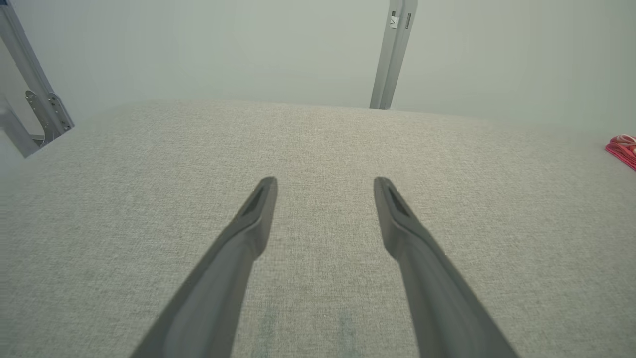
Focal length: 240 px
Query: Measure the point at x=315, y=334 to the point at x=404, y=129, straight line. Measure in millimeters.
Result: 303 millimeters
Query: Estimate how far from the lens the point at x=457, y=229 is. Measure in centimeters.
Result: 21.3 centimeters
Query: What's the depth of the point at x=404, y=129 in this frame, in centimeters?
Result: 36.6 centimeters
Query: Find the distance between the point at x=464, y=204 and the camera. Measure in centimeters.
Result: 23.9 centimeters
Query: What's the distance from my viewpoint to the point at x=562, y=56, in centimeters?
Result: 66.9 centimeters
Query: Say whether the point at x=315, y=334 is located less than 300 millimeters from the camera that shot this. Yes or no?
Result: yes
